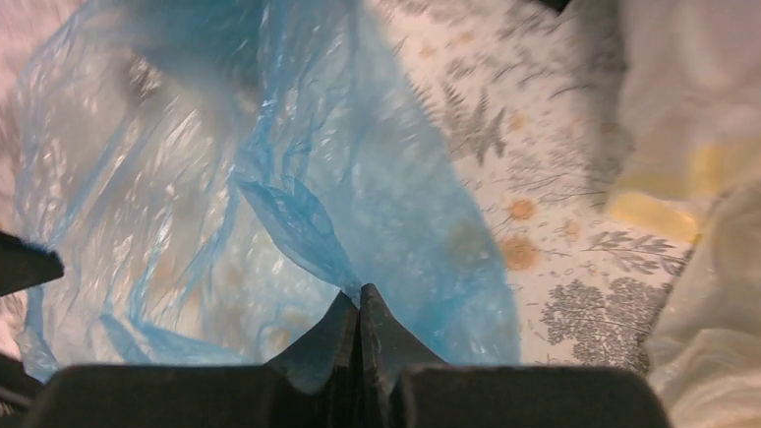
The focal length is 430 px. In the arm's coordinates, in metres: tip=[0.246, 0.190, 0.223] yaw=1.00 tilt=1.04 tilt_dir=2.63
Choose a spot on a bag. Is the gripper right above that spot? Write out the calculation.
Bag: at (236, 177)
Where the gripper would land: (387, 304)
Offset right in the picture ≈ -0.139 m
Offset up in the picture ≈ 0.117 m
Picture right, in the arm's axes = (cos(yaw), sin(yaw)) = (cos(1.00), sin(1.00)) = (0.540, 0.841)
Picture up, in the arm's axes = (-sin(yaw), cos(yaw)) = (-0.841, 0.540)
Move = offset right × picture right + offset up × picture up = -0.139 × (0.540, 0.841) + 0.117 × (-0.841, 0.540) = (-0.173, -0.054) m
Target = tip + move = (0.246, 0.190) + (-0.173, -0.054) = (0.073, 0.136) m
Distance to move = √((-0.173)² + (-0.054)²) = 0.181 m
Lined up (within 0.02 m)? 0.181 ≥ 0.02, so no
